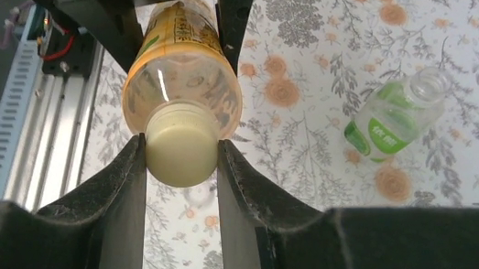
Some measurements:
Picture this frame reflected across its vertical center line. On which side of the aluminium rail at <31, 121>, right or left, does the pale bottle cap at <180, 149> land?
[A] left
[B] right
A

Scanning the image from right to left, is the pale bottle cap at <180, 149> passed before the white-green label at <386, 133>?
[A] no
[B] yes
A

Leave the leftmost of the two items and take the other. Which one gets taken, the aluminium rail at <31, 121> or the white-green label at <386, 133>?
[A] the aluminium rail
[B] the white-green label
B

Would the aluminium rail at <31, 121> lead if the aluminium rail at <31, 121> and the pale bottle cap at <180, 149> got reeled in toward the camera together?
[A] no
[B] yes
A

